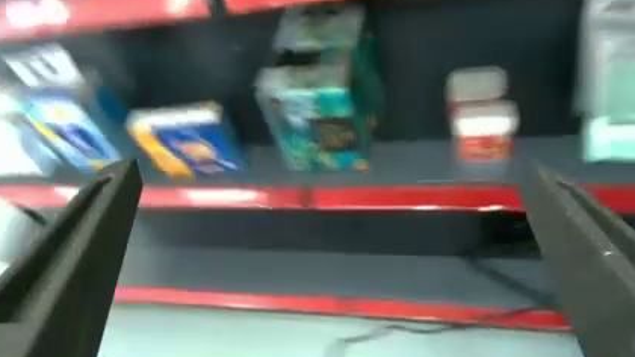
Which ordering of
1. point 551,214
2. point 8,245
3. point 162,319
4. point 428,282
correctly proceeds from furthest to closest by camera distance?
point 8,245 → point 162,319 → point 428,282 → point 551,214

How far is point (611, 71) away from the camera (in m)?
0.731

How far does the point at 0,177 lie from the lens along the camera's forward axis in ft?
3.305

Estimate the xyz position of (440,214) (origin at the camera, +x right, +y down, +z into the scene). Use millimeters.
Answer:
(274, 81, 1131)

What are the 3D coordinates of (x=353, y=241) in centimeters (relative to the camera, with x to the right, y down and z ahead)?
(7.9, 14.4, 114.0)

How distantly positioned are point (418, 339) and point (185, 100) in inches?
28.78

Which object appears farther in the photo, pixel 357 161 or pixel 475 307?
pixel 475 307

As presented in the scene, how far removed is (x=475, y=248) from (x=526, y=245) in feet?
0.336

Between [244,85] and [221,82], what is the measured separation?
0.155ft

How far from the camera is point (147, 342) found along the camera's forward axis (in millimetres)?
1213

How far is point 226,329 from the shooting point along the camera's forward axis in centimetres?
119.3

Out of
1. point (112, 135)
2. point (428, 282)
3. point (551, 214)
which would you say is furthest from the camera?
point (428, 282)

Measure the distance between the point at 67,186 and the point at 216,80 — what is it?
1.180ft

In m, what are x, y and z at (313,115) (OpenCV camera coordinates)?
(-0.007, -0.092, 0.737)

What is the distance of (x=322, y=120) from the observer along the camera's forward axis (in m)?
0.741

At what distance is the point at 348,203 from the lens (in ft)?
2.709

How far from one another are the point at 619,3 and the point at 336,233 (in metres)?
0.686

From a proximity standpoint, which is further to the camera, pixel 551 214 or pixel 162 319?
pixel 162 319

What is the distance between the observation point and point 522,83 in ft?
2.901

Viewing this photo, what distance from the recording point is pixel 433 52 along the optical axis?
0.877 metres

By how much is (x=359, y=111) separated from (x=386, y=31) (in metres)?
0.185

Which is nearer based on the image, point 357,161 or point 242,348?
point 357,161

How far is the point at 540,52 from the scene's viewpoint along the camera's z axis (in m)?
0.846
